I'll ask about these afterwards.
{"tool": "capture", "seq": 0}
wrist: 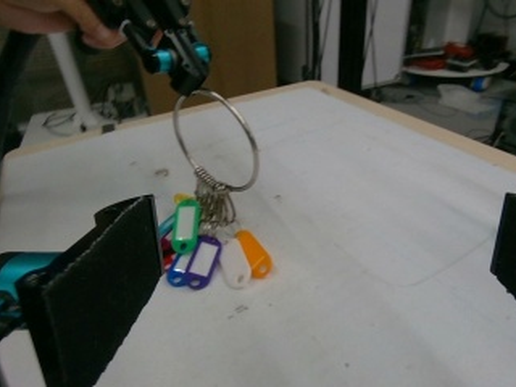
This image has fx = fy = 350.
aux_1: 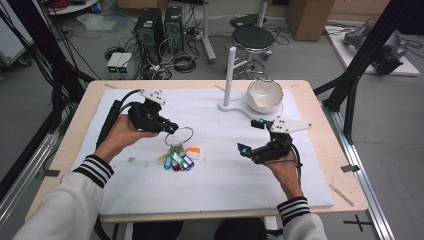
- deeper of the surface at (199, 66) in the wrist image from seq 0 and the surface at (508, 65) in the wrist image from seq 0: The surface at (508, 65) in the wrist image from seq 0
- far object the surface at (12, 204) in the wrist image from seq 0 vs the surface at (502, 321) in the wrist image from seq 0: The surface at (12, 204) in the wrist image from seq 0
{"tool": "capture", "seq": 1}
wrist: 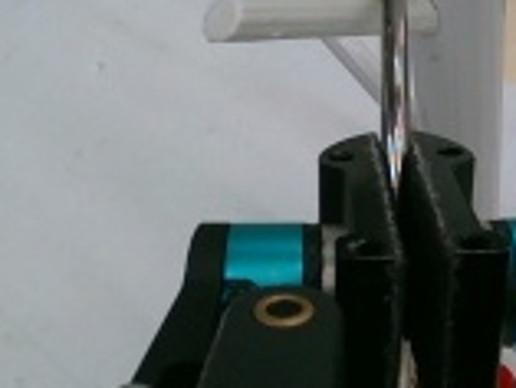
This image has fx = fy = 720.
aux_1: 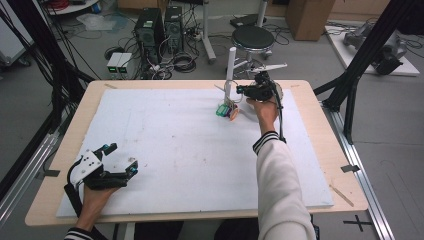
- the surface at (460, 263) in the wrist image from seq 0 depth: 27.0 centimetres
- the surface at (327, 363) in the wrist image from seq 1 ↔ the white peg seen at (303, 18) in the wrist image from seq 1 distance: 6.4 centimetres
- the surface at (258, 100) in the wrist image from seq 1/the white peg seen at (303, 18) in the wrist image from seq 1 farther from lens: The surface at (258, 100) in the wrist image from seq 1
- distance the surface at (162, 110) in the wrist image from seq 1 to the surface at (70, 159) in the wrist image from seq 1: 4.7 centimetres
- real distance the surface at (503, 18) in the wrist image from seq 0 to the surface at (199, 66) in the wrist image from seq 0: 358.4 centimetres
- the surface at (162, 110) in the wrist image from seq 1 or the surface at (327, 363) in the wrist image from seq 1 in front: The surface at (327, 363) in the wrist image from seq 1
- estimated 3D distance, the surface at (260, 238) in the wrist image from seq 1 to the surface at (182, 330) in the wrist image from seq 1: 1.7 centimetres
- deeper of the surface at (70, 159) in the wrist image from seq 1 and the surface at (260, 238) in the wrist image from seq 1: The surface at (70, 159) in the wrist image from seq 1
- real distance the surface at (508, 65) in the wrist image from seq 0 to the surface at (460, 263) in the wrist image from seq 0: 321.7 centimetres
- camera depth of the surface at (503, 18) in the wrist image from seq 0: 277.5 centimetres
